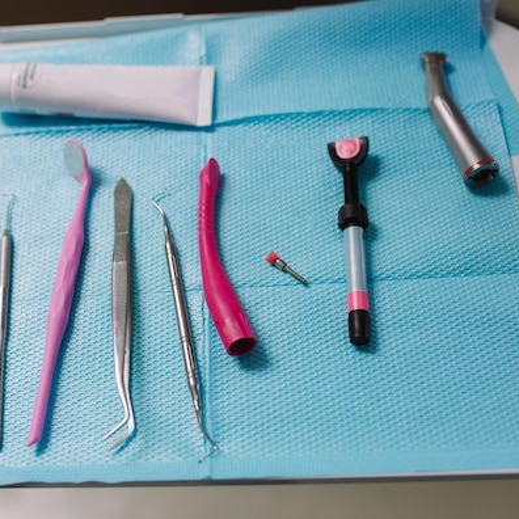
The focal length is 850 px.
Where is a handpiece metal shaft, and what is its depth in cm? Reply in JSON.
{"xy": [456, 126], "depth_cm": 47.7}
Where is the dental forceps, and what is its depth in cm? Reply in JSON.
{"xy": [122, 307], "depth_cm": 44.6}
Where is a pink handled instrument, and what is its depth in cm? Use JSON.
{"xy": [63, 286], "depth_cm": 45.4}
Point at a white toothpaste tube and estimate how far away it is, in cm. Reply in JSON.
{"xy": [104, 92], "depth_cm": 50.9}
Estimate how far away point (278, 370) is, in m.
0.43
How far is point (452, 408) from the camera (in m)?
0.41
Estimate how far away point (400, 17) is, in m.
0.52
